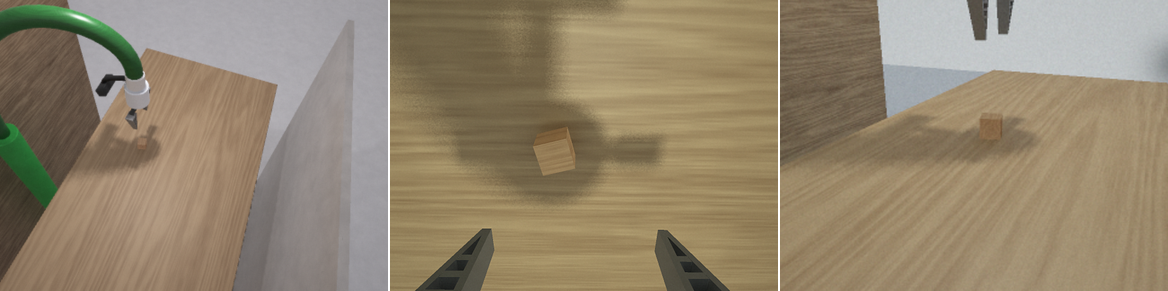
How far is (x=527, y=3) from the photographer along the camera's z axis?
0.192 metres

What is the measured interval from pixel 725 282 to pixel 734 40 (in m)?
0.261

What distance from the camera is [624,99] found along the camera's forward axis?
22.2 cm

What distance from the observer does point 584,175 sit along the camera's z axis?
250 mm

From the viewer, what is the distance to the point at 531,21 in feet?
0.645

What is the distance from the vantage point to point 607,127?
0.231 meters

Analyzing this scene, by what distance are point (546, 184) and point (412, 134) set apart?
0.403ft

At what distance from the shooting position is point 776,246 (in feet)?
0.954

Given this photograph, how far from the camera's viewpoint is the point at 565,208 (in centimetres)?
26.4

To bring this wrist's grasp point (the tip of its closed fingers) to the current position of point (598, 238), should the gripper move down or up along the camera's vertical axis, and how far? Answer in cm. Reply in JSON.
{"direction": "down", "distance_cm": 5.4}

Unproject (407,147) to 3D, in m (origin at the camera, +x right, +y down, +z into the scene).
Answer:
(-0.155, 0.001, 0.233)

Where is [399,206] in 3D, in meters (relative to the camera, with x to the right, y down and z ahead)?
(-0.179, 0.059, 0.257)

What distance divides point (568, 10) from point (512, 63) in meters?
0.057

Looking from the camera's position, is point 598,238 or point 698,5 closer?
point 698,5

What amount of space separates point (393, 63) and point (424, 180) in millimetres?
104

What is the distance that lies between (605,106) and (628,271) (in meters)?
0.191

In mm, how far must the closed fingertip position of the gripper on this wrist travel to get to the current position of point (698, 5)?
183

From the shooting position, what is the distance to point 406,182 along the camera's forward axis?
0.247m

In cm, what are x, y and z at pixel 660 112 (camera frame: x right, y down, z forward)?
(6.4, -2.7, 22.8)

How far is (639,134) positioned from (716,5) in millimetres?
109

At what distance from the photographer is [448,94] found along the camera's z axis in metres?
0.216
